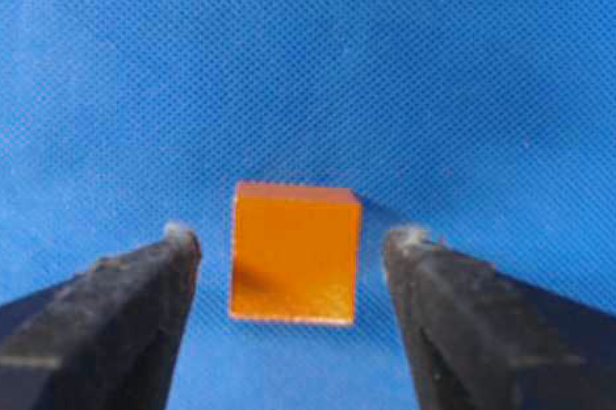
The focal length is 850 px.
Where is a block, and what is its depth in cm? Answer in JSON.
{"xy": [296, 231], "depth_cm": 16.5}
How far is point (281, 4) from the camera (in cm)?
18.7
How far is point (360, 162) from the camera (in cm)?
19.2
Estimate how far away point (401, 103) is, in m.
0.19
